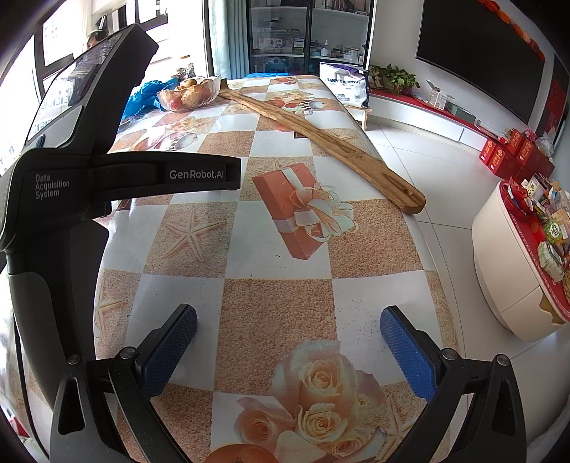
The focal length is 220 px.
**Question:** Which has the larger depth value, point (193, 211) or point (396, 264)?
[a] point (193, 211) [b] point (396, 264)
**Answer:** a

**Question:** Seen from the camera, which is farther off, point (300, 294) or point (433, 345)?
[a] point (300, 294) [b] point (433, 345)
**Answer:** a

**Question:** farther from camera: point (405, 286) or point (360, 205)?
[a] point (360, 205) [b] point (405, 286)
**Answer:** a

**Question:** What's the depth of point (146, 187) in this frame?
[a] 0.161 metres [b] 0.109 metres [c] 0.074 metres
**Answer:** c

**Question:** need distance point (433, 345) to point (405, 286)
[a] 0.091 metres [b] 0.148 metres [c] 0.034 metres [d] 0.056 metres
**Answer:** d

